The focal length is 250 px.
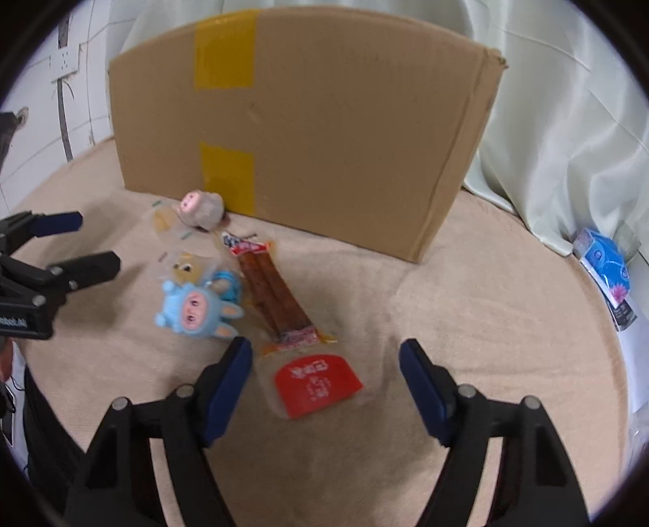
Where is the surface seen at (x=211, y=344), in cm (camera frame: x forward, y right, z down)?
(12.2, -6.2, 3.8)

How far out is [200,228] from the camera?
0.602ft

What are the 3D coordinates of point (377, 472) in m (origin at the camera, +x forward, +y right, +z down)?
(0.087, 0.024, 0.092)

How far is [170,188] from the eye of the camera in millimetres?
195

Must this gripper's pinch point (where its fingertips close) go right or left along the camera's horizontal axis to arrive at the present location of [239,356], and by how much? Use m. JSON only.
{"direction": "left", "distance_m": 0.037}

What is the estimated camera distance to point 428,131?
11.4 cm

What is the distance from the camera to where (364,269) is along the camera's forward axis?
0.174 meters

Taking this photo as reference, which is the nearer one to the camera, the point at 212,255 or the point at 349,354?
the point at 349,354

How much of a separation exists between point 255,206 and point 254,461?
17.4cm

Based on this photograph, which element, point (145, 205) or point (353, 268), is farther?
point (145, 205)

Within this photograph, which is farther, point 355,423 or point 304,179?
point 304,179

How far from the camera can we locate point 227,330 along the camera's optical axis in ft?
0.397

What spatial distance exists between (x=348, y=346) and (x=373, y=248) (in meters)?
0.084

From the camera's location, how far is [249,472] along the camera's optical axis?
81mm

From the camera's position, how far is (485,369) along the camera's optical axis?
12.9 cm

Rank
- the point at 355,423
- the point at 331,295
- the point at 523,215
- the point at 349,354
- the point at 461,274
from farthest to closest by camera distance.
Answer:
1. the point at 523,215
2. the point at 461,274
3. the point at 331,295
4. the point at 349,354
5. the point at 355,423

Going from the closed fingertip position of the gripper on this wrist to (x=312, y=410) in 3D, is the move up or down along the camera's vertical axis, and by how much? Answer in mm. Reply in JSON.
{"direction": "down", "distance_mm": 27}

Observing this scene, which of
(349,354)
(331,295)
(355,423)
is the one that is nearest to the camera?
(355,423)

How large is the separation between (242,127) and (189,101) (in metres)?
0.054

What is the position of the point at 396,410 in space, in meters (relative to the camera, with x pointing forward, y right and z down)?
(0.110, 0.036, 0.069)

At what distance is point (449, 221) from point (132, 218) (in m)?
0.324

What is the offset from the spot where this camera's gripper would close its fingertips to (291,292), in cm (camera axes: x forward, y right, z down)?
(2.3, -2.2, -2.6)

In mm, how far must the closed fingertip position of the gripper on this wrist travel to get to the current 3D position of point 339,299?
34

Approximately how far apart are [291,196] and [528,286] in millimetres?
246

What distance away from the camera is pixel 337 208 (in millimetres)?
170

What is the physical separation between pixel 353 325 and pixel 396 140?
0.111 m

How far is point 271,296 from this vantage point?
0.141 meters
